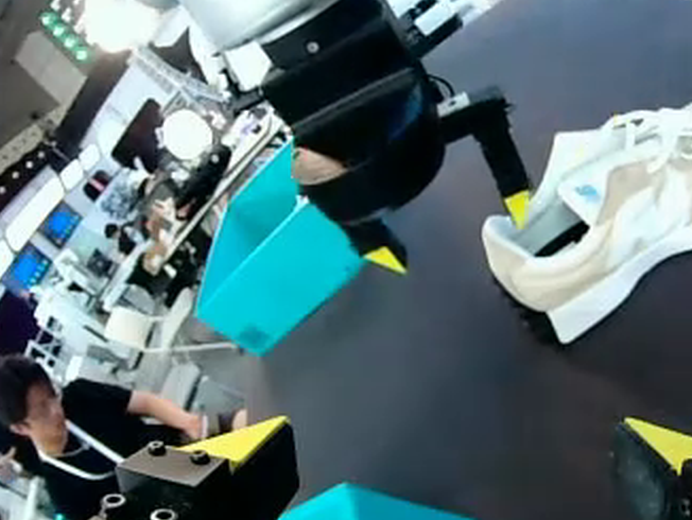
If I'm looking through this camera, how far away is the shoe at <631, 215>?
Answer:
~28.2 centimeters
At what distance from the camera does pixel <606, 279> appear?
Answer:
~31.3 centimeters
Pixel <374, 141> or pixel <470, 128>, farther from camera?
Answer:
pixel <470, 128>
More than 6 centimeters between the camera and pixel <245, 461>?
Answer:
yes
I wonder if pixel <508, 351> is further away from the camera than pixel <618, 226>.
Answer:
yes
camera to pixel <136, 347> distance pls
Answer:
~272.0 centimeters
